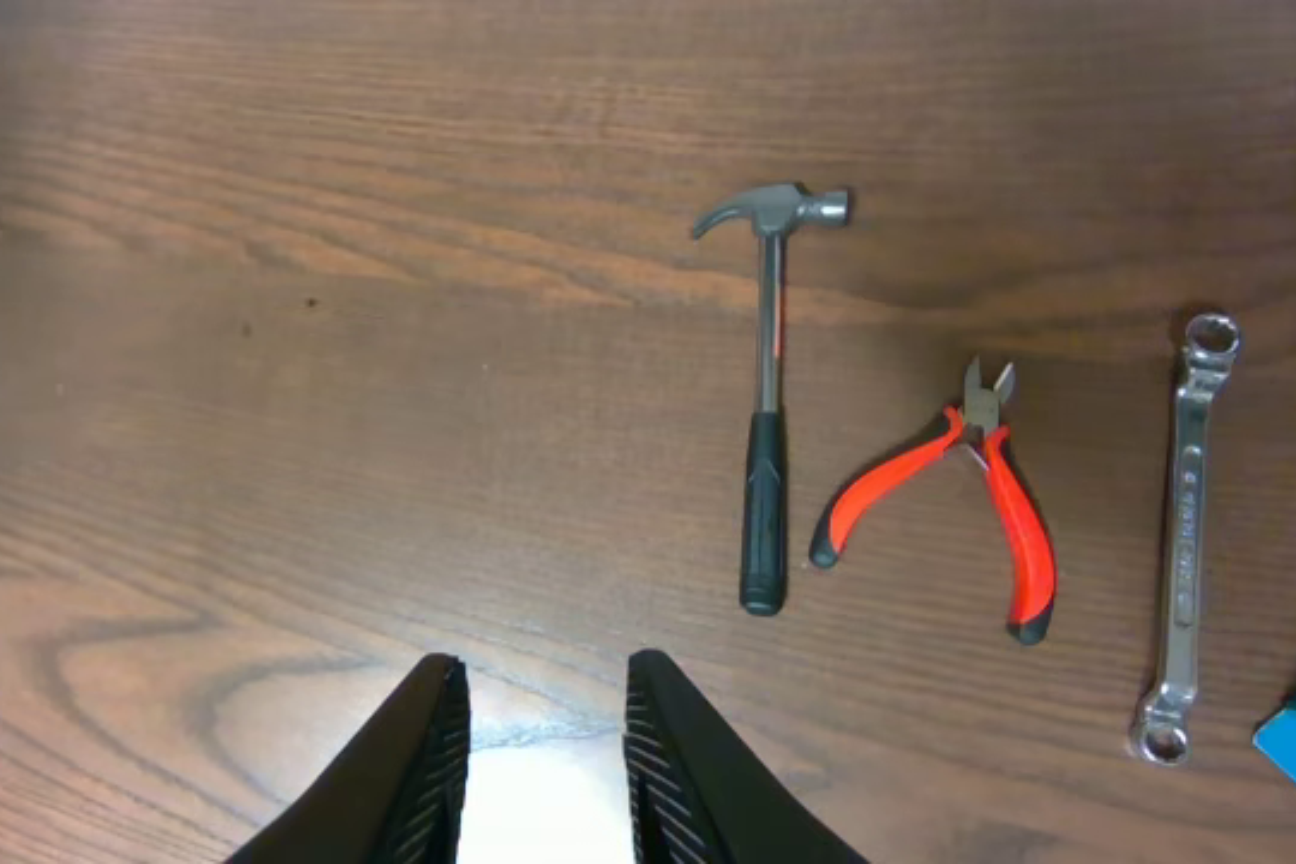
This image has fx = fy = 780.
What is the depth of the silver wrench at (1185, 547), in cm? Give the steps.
True size: about 16.7 cm
Endpoints: (1158, 761), (1215, 316)
Apparent size = sqrt((1215 - 1158)^2 + (761 - 316)^2) = 449 px
Depth = focal length * true size / apparent size = 780 * 16.7 / 449 = 29.0 cm
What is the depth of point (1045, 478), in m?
0.301
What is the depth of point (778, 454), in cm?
32.3
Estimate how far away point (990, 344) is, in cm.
31.6
